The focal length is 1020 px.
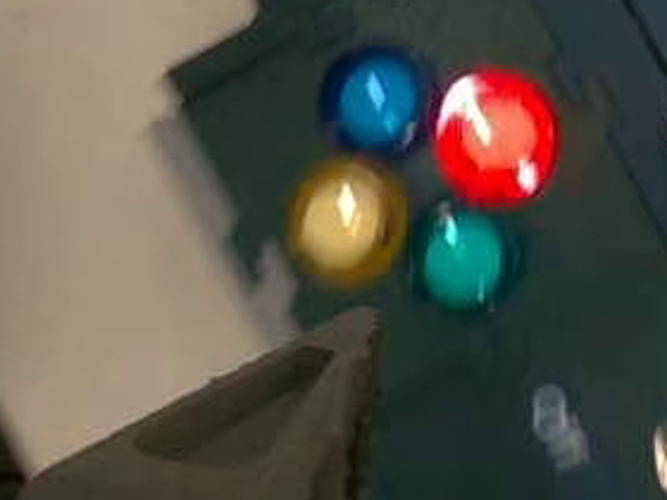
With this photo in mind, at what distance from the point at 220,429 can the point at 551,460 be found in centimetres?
19.1

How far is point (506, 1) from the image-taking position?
0.26m

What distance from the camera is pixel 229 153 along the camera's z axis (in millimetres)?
280

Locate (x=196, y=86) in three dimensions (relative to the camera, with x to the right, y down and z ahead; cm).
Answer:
(-3.6, -4.5, 28.0)

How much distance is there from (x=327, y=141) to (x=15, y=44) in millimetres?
160

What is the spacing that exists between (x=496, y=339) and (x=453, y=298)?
18 millimetres

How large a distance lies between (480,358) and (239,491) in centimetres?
19.3

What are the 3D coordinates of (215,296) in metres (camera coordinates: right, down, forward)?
(-0.040, 0.016, 0.374)

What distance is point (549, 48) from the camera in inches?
10.36

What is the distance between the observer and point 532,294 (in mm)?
270

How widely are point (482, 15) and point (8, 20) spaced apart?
0.19 meters

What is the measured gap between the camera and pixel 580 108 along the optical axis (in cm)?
26.3

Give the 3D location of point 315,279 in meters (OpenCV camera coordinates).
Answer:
(-0.004, 0.008, 0.279)

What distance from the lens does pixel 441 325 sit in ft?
0.90

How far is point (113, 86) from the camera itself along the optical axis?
375 millimetres

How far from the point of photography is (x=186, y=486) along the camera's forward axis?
0.286ft

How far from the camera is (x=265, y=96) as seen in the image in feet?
0.91
